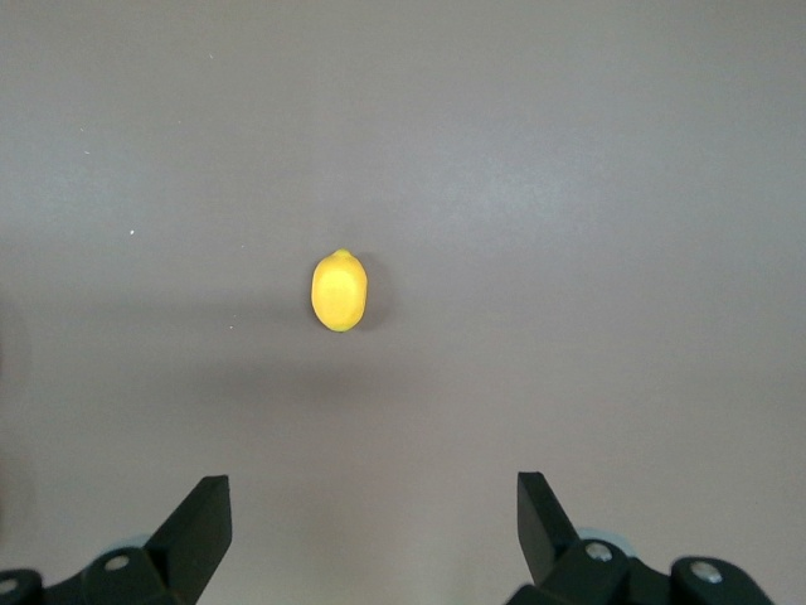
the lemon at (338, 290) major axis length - 91 mm.
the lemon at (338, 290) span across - 64 mm.
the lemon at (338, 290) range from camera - 531 mm.
